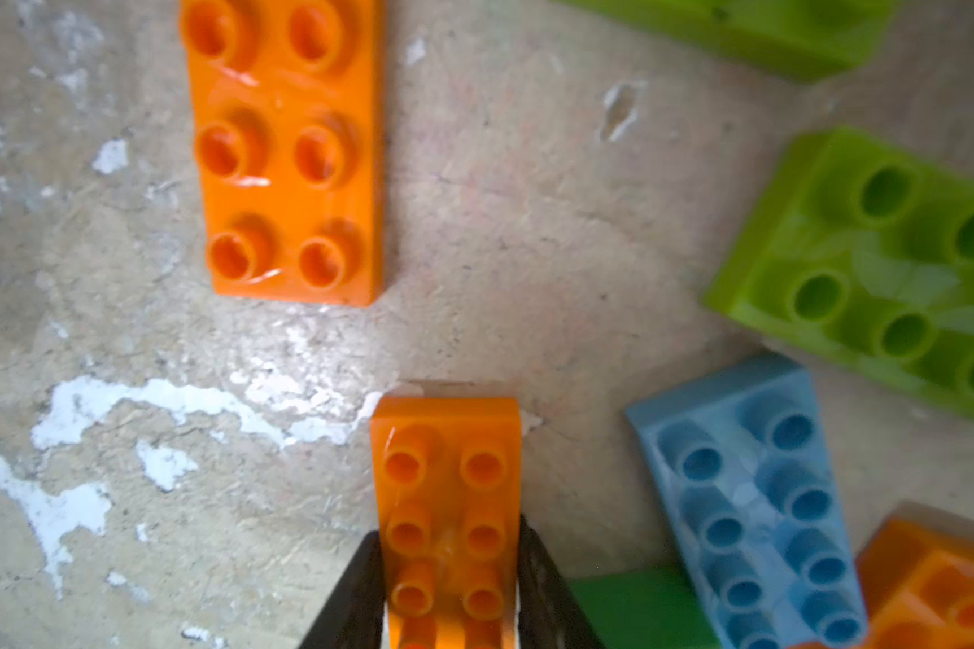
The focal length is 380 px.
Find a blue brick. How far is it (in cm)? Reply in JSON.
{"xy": [733, 442], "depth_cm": 7.5}
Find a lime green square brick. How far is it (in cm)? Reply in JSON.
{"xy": [808, 38], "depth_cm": 5.6}
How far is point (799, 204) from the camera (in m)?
0.063
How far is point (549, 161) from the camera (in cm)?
7.2
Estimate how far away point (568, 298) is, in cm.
7.9
